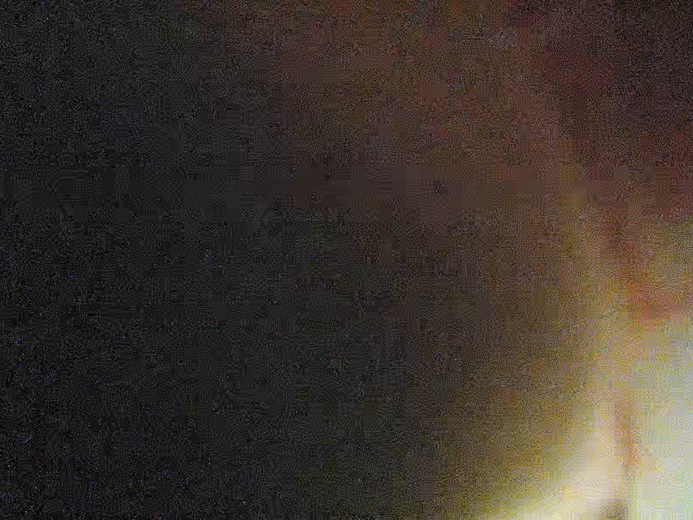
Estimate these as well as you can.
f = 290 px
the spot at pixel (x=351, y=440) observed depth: 8 centimeters
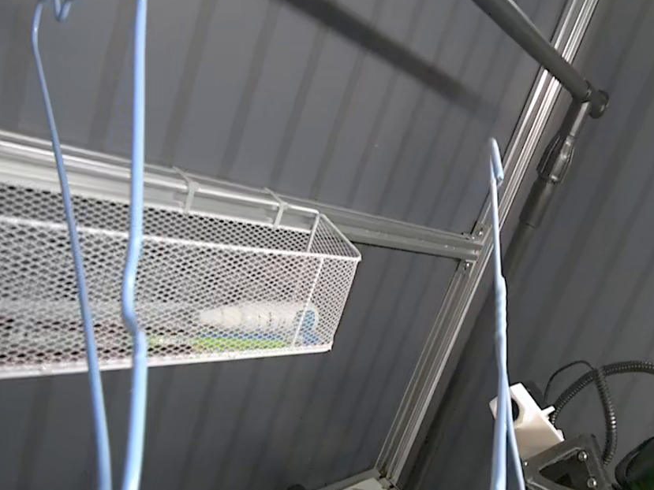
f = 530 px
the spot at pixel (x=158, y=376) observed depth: 66 centimeters
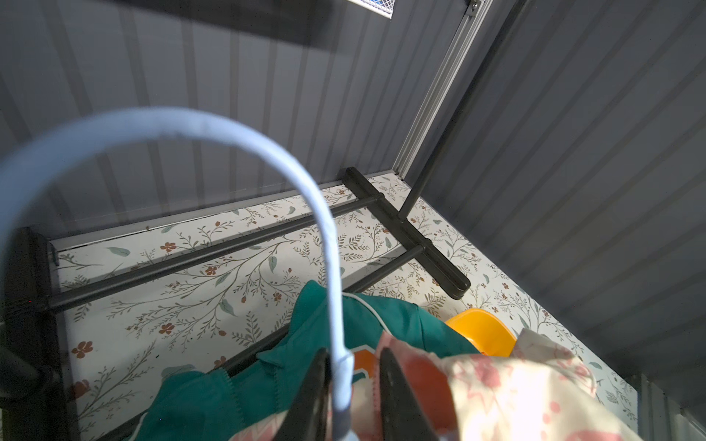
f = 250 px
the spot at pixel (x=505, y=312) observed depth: 52 centimeters
